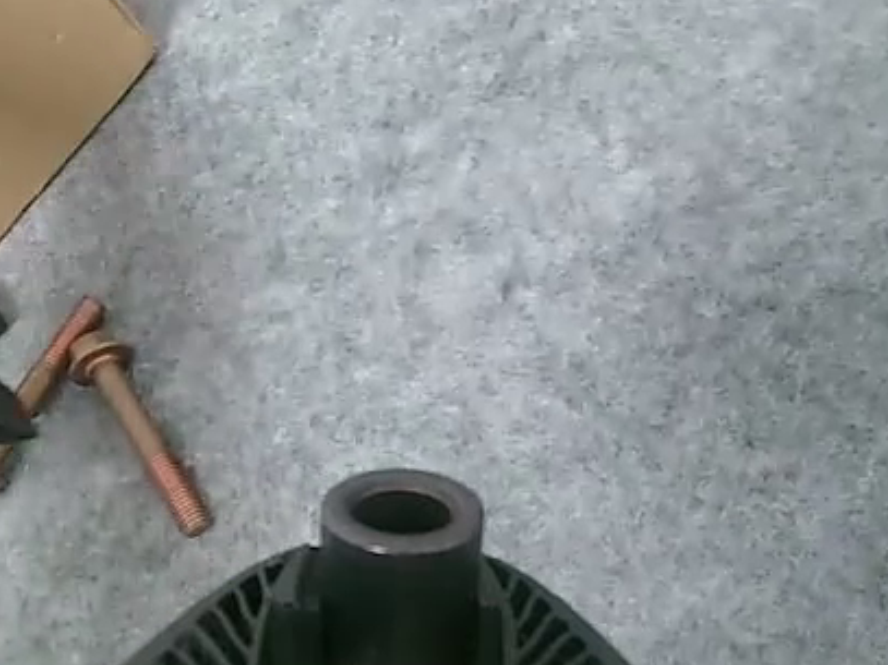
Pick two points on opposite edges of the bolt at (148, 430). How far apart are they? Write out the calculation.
Actual span ≈ 7.2 cm
Opposite edges: (83, 337), (210, 517)
Apparent span = √((210 - 83)² + (517 - 337)²) = 220 px
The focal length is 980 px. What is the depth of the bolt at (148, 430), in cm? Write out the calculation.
Distance from the camera = focal length × actual span / apparent span = 980 × 7.2 / 220 = 32.1 cm
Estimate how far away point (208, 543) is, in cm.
29.8
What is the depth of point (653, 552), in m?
0.257
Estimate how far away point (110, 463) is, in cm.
31.7
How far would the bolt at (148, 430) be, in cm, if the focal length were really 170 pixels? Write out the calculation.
Distance from the camera = focal length × actual span / apparent span = 170 × 7.2 / 220 = 5.6 cm
